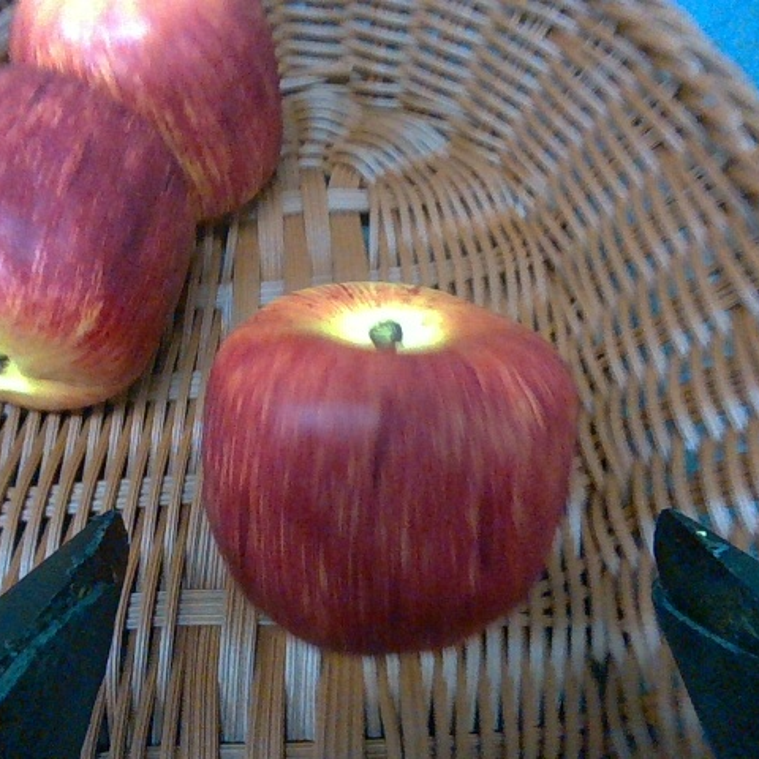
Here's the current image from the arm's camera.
With the camera's leftward direction counted as positive, is the sideways correction the gripper needs to line up with the red apple at pixel (188, 62) negative or positive?
(A) positive
(B) negative
A
Left or right: which direction should I push the wicker basket at pixel (557, 162) to widen its gap from the photo's centre line?
(A) left
(B) right
B
